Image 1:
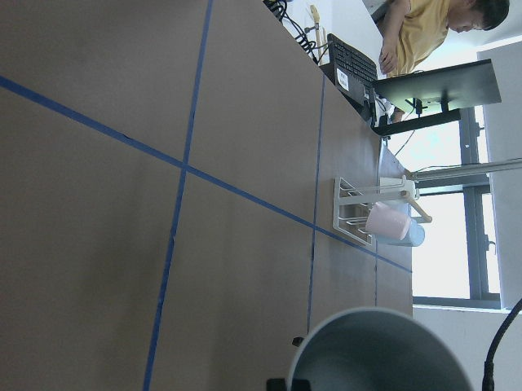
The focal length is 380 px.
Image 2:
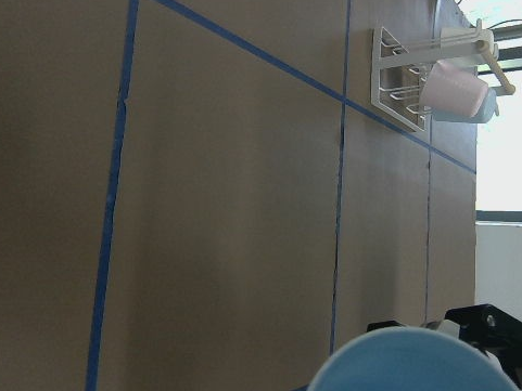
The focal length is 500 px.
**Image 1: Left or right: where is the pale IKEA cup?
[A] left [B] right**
B

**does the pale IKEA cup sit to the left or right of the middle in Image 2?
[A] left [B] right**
B

